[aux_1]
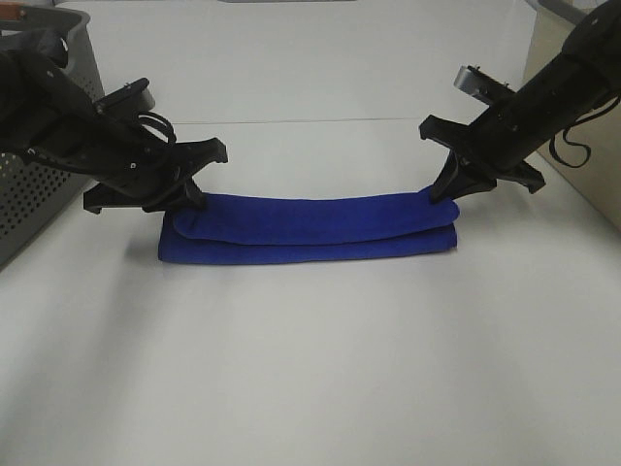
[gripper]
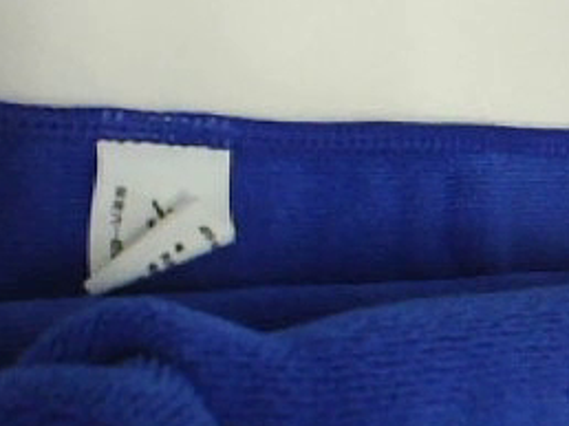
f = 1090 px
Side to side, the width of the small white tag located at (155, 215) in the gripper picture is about 0.025 metres.
